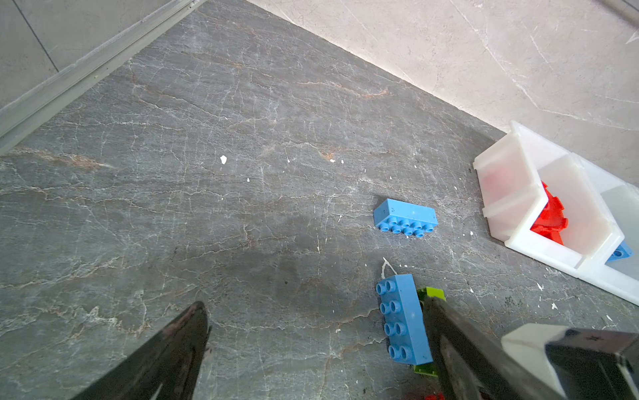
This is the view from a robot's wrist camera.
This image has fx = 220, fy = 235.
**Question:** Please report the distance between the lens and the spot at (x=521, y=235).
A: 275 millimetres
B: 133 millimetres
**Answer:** A

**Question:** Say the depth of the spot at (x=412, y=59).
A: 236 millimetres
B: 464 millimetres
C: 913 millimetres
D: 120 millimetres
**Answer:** B

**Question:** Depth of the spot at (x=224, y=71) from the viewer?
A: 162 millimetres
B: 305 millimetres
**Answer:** B

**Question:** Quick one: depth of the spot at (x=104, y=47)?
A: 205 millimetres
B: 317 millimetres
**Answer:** B

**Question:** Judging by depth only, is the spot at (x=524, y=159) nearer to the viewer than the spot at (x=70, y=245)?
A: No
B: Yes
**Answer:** A

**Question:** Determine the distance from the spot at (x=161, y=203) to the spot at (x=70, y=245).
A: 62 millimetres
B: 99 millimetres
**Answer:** A

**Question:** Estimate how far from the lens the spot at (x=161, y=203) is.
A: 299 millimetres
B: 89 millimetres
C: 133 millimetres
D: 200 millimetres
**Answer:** D

